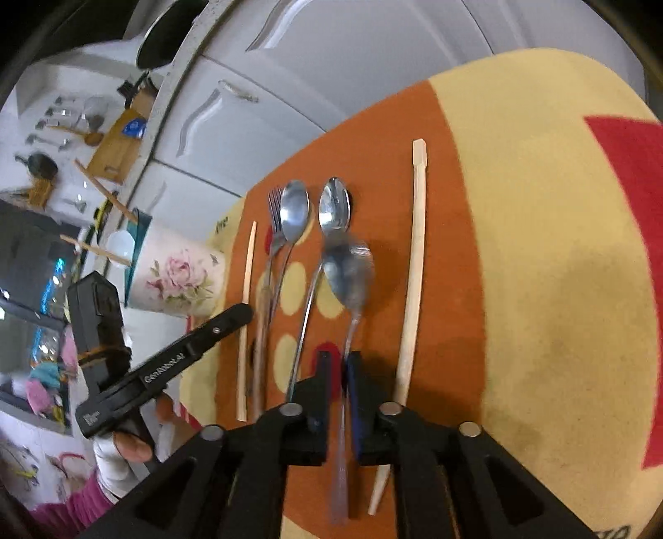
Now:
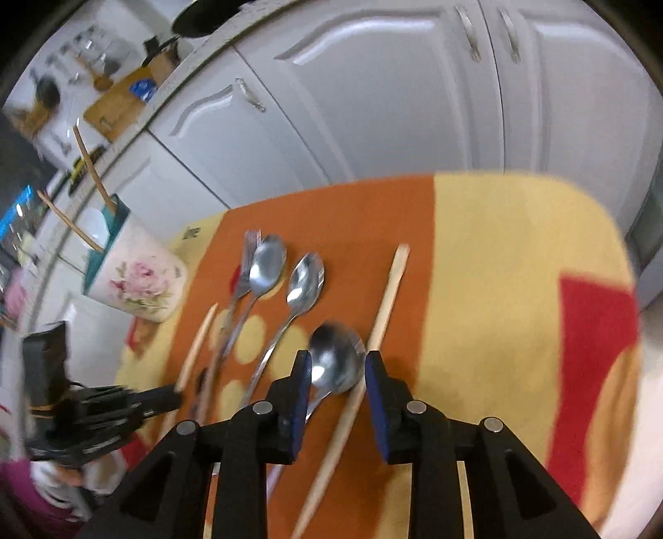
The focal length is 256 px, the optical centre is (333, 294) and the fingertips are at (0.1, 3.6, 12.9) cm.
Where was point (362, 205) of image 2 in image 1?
[367, 130]
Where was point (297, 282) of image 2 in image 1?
[327, 208]
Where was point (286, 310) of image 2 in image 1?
[322, 241]
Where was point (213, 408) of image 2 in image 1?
[268, 373]
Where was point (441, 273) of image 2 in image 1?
[467, 152]
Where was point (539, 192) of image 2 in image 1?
[535, 61]
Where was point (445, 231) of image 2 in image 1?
[455, 117]
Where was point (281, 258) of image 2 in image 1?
[305, 198]
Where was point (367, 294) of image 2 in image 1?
[398, 196]
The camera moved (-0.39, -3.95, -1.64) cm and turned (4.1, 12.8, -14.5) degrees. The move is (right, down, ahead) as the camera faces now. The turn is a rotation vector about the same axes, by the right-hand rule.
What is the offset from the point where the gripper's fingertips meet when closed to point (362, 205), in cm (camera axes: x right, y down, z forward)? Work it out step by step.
Match in image 1: (367, 130)
Lens distortion: too large to triangulate
Depth by eye ≈ 20.2 cm
Right of the camera ≈ 2.4 cm
Down from the camera ≈ -7.4 cm
Offset = (right, down, depth) − fingertips = (2.4, -7.4, 20.2) − (0.1, 3.6, 12.9) = (2.3, -11.0, 7.3) cm
Is that point where the fingertips would close? no
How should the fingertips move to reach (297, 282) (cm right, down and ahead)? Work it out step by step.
Match in image 1: (327, 208)
Lens distortion: small
Corrected for the turn = (327, 208) rotated by (-4.1, -12.8, 14.5) degrees = (290, 220)
Parallax in y = 220 − 282 = -62 px
Pixels from centre = 220 − 294 = -74 px
Depth = (focal length × move down − pixels from centre × move ahead) ÷ parallax = (256 × (-3.95) − (-74) × (-1.64)) ÷ (-62) = (-1011.2 − 121.36) ÷ (-62) = -1132.56 ÷ (-62) = 18.3 cm
Right of the camera = (x − centre x) × depth ÷ focal length = (297 − 333) × 18.3 ÷ 256 = -2.6 cm
Down from the camera = (y − centre y) × depth ÷ focal length = (282 − 294) × 18.3 ÷ 256 = -0.9 cm
Offset = (right, down, depth) − fingertips = (-2.6, -0.9, 18.3) − (0.1, 3.6, 12.9) = (-2.7, -4.5, 5.4) cm
Is that point where the fingertips would close? no
